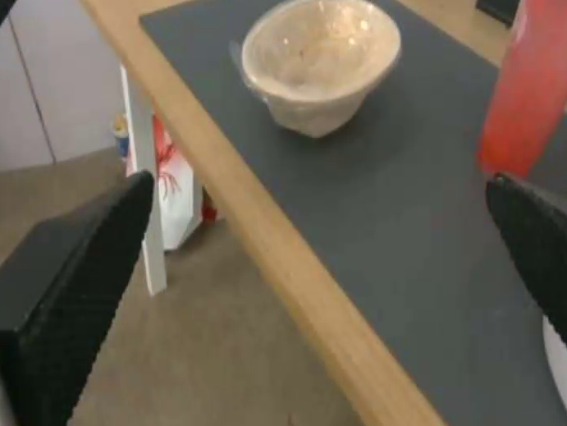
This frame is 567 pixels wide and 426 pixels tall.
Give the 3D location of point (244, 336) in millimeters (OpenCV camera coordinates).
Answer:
(-105, 253, 1107)

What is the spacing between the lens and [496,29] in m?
0.633

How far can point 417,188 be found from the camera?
0.417 m

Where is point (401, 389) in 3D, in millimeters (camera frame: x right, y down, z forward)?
(89, 99, 304)

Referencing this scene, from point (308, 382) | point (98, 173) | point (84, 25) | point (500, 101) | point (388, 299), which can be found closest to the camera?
point (388, 299)

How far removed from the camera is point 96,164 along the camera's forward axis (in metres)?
1.491

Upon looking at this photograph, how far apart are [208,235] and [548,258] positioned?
122.2 cm

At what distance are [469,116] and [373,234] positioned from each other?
216 millimetres

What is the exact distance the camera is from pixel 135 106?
2.736ft

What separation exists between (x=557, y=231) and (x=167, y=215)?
1.187 metres

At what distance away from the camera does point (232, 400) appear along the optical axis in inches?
39.96

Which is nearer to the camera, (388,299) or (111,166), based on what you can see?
(388,299)

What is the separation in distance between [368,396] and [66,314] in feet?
0.854

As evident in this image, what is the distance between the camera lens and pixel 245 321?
1131 mm

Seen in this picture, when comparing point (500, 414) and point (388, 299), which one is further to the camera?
point (388, 299)

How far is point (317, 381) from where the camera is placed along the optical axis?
1.057 meters

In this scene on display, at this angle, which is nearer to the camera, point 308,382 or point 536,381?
point 536,381

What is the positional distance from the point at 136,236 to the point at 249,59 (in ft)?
1.052

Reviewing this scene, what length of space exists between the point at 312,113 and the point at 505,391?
9.66 inches

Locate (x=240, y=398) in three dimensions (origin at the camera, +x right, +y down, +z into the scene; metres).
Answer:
(-0.108, 0.348, 1.019)

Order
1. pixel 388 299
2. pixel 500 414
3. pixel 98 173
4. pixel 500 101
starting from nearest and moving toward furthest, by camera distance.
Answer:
pixel 500 414, pixel 388 299, pixel 500 101, pixel 98 173

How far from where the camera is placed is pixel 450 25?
2.045 feet

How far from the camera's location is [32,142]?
4.709 feet
